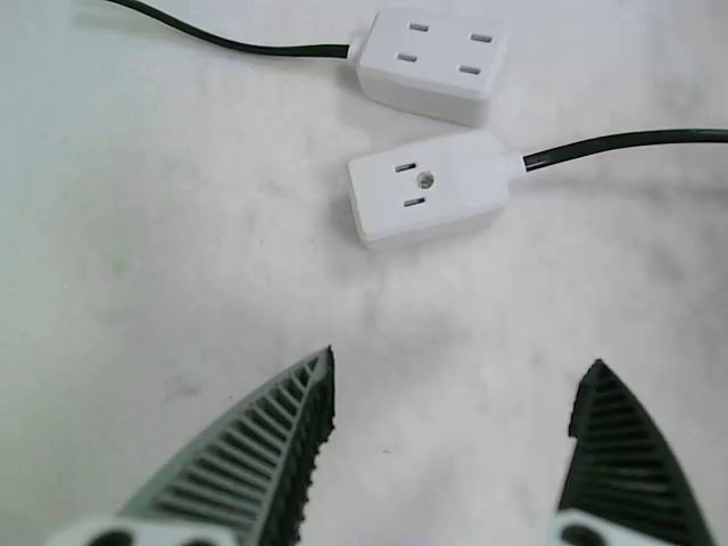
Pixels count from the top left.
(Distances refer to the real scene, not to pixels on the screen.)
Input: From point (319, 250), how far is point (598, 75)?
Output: about 10.2 cm
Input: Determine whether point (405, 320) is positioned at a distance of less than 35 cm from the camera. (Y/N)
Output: Y
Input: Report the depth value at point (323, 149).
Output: about 17.1 cm
